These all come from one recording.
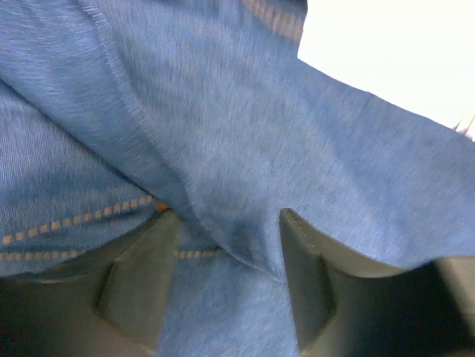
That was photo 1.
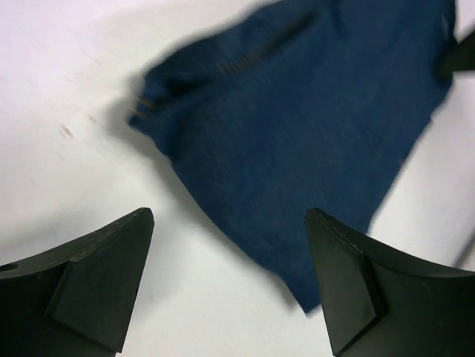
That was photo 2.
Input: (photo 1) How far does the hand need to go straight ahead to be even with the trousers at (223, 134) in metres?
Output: 0.033 metres
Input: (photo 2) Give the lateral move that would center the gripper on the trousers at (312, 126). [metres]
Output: right by 0.071 metres
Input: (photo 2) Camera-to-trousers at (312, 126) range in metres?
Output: 0.256 metres
